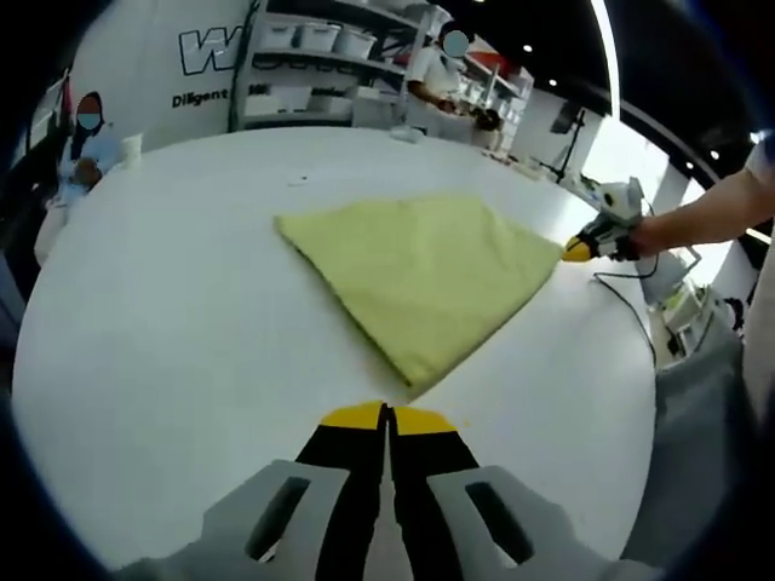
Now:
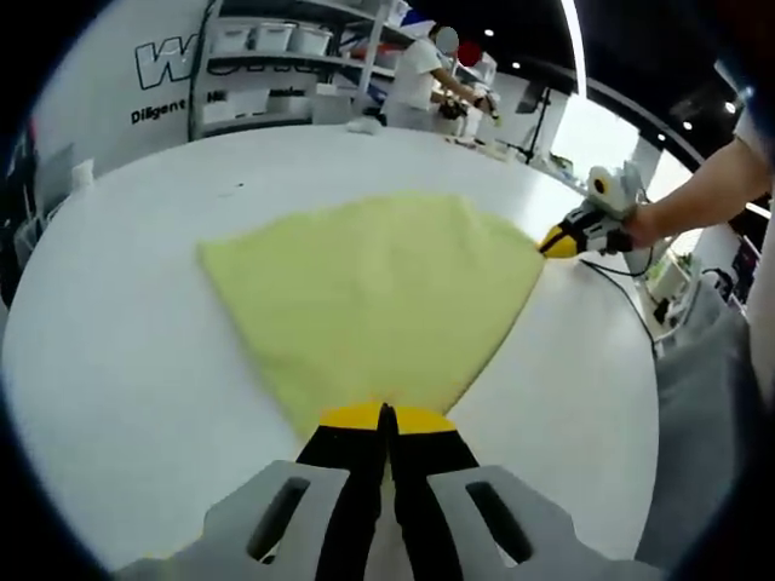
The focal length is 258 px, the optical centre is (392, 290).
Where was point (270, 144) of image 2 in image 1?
[322, 142]
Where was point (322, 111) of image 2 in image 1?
[363, 114]
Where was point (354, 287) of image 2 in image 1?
[413, 265]
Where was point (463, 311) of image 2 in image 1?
[495, 294]
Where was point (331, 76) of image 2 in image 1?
[372, 80]
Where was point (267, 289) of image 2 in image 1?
[344, 258]
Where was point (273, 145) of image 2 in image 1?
[324, 143]
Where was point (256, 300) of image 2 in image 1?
[336, 265]
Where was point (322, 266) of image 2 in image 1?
[387, 247]
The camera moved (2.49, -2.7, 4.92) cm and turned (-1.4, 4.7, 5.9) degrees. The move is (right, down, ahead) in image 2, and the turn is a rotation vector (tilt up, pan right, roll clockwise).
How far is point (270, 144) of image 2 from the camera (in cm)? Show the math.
In image 1: (322, 142)
Lens distortion: too large to triangulate
Depth ~ 50.4 cm
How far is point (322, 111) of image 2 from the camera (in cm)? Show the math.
In image 1: (363, 114)
Lens distortion: too large to triangulate
Depth ~ 177.3 cm
